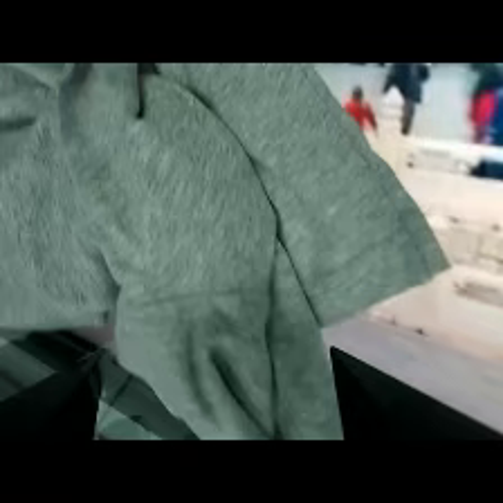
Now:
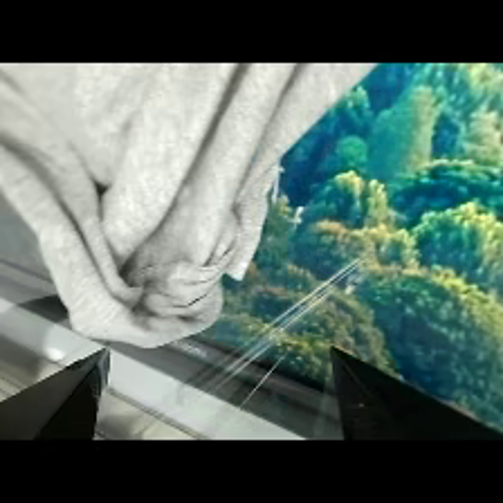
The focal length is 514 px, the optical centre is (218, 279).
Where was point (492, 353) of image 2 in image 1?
out of view
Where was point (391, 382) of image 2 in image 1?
on the gripper
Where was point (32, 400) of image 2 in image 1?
on the gripper
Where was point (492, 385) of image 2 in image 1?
out of view
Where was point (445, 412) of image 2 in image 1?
on the gripper
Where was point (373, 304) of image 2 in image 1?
hidden
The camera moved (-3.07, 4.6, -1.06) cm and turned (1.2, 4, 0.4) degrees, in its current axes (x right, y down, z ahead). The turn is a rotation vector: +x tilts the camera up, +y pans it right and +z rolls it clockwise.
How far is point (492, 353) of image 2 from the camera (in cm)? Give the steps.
In image 1: out of view, so can't triangulate
Depth ≈ 24.6 cm
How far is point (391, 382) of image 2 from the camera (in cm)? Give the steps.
In image 1: it moves with the camera, so can't triangulate
Depth ≈ 15.8 cm
